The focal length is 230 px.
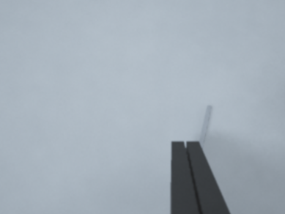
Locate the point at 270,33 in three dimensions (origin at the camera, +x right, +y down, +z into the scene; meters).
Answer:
(0.111, -0.063, 0.186)

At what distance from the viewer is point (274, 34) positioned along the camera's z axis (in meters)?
0.186

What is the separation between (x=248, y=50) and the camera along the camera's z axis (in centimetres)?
17.3

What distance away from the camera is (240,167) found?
5.23 inches

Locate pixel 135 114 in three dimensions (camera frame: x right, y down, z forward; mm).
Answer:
(-4, 4, 136)

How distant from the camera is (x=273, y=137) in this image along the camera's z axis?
0.145 m

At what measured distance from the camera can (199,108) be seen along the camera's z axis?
0.475 feet

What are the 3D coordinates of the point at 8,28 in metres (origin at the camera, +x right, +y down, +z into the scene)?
(-0.085, -0.050, 0.147)

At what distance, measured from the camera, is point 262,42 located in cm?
17.9

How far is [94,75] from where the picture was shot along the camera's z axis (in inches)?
5.62

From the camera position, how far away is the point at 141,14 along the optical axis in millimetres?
170

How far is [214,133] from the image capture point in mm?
139
